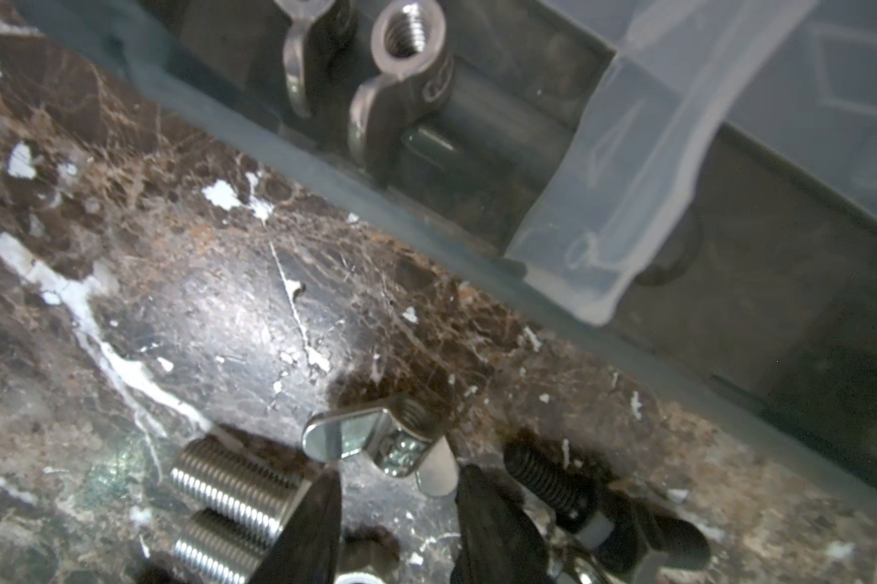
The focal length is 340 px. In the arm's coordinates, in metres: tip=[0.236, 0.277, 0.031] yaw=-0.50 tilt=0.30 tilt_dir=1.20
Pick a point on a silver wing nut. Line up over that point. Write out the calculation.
Silver wing nut: at (377, 442)
Where the gripper would land: (401, 474)
Gap right in the picture ≈ -0.006 m
Gap up in the picture ≈ 0.009 m
Picture right, in the arm's axes = (cos(yaw), sin(yaw)) = (cos(-0.50), sin(-0.50)) = (0.878, -0.479)
Picture up, in the arm's axes = (-sin(yaw), cos(yaw)) = (0.479, 0.878)
Move = gap right × picture right + gap up × picture up = -0.006 × (0.878, -0.479) + 0.009 × (0.479, 0.878) = (-0.001, 0.011) m
New position = tip + move = (0.236, 0.277) + (-0.001, 0.011) = (0.235, 0.288) m
Length of the move = √((-0.001)² + 0.011²) = 0.011 m
Lined up before moving (within 0.02 m)? 0.011 < 0.02, so yes
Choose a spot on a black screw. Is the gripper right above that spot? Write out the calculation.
Black screw: at (550, 485)
Where the gripper would land: (401, 474)
Gap right in the picture ≈ 0.046 m
Gap up in the picture ≈ -0.005 m
Picture right, in the arm's axes = (cos(yaw), sin(yaw)) = (cos(-0.50), sin(-0.50)) = (0.878, -0.479)
Picture up, in the arm's axes = (-sin(yaw), cos(yaw)) = (0.479, 0.878)
Move = gap right × picture right + gap up × picture up = 0.046 × (0.878, -0.479) + (-0.005) × (0.479, 0.878) = (0.038, -0.026) m
New position = tip + move = (0.236, 0.277) + (0.038, -0.026) = (0.274, 0.251) m
Length of the move = √(0.038² + (-0.026)²) = 0.046 m
Lined up (within 0.02 m)? 0.046 ≥ 0.02, so no
